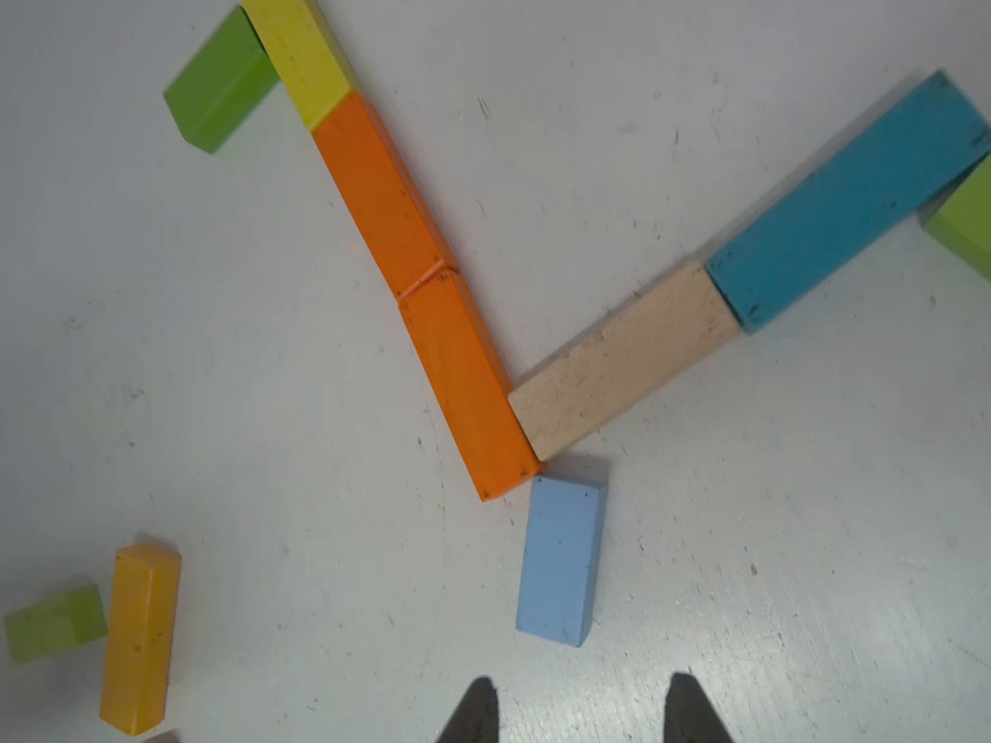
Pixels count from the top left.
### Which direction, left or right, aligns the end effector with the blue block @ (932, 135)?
Right.

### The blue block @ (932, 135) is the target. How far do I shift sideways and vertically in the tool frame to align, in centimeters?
11.3 centimeters to the right / 9.2 centimeters up.

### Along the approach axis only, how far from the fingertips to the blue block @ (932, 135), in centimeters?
11.4 centimeters.

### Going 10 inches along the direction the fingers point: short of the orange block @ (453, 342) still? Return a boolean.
False

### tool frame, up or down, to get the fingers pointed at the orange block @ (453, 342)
Up.

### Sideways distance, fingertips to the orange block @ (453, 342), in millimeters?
44 millimeters to the left.

